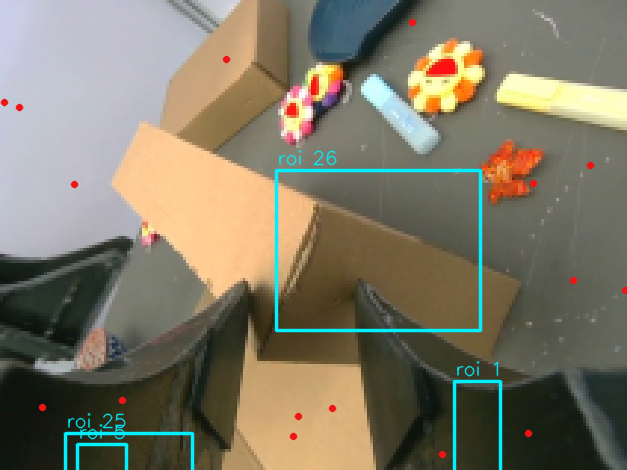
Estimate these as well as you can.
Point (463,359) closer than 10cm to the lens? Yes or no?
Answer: Yes.
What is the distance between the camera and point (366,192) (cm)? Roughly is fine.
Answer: 37
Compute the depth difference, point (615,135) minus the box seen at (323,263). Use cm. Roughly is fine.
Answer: 10
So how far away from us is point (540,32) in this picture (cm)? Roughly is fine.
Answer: 30
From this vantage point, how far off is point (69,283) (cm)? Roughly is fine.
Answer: 29
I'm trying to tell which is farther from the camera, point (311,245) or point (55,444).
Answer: point (311,245)
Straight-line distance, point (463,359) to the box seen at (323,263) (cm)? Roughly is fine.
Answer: 7
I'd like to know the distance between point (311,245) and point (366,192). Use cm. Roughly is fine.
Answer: 24
